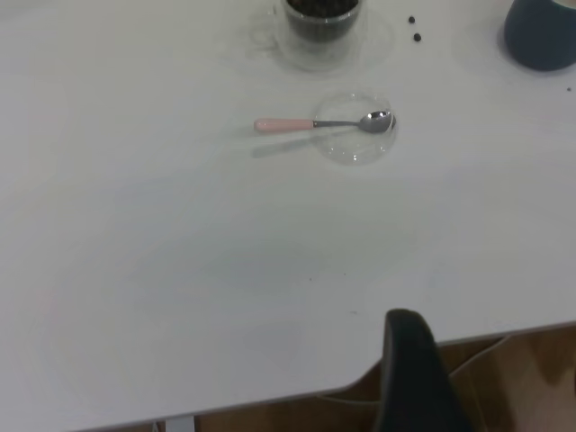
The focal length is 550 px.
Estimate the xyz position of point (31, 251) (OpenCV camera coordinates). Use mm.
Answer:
(-238, 26, 505)

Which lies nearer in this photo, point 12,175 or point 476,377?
point 12,175

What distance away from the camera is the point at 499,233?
50.7 centimetres

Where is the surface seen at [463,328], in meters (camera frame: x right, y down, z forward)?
(0.143, 0.090, 0.470)

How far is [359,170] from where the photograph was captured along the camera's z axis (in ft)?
1.764

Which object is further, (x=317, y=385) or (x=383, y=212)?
(x=383, y=212)

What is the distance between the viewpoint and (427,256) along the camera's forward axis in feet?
1.636

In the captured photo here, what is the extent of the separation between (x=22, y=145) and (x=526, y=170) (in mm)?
495

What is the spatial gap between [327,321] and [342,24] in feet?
0.943

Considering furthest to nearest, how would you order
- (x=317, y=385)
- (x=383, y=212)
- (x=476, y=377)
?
(x=476, y=377)
(x=383, y=212)
(x=317, y=385)

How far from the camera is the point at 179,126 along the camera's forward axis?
563mm

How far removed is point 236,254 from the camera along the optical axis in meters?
0.502

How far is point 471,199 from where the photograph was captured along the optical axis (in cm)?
52.2

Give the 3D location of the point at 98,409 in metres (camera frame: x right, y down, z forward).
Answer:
(-0.157, 0.150, 0.446)

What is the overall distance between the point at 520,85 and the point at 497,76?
0.025 meters

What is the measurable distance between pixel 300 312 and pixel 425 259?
0.123 m

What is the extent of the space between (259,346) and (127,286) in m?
0.130

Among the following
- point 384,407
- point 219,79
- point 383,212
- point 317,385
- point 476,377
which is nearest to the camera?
point 384,407

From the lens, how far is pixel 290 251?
50.2 cm

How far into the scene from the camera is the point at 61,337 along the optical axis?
0.471 meters

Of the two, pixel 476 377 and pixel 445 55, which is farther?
pixel 476 377

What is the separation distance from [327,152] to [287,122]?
0.173 ft

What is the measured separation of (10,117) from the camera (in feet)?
1.864
